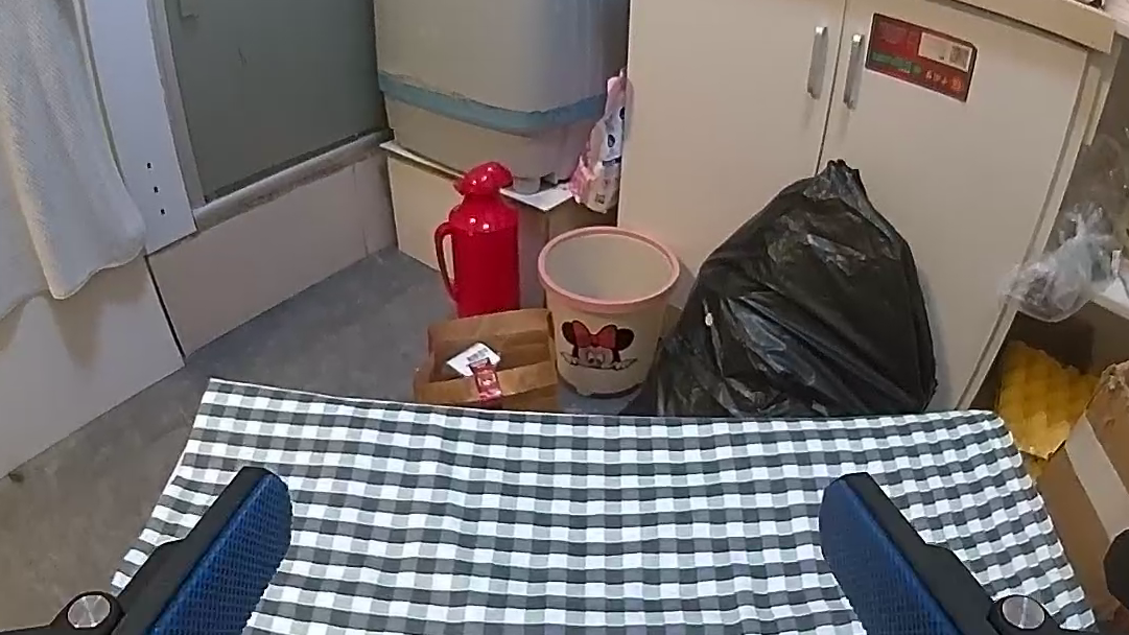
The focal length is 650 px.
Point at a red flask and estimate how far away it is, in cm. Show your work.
Pixel: (480, 256)
Endpoints: (433, 241), (518, 238)
Apparent size = √((518 - 433)² + (241 - 238)²) = 85 px
True size ≈ 15.5 cm
Distance = focal length · true size / apparent size = 650 · 15.5 / 85 = 118.5 cm
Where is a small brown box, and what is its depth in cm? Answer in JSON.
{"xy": [491, 371], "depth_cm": 84.6}
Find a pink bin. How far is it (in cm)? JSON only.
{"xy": [606, 319], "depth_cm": 101.7}
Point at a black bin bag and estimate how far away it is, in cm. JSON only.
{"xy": [799, 298], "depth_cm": 82.8}
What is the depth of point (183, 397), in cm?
111.9
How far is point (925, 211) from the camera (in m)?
0.783
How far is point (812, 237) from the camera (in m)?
0.807
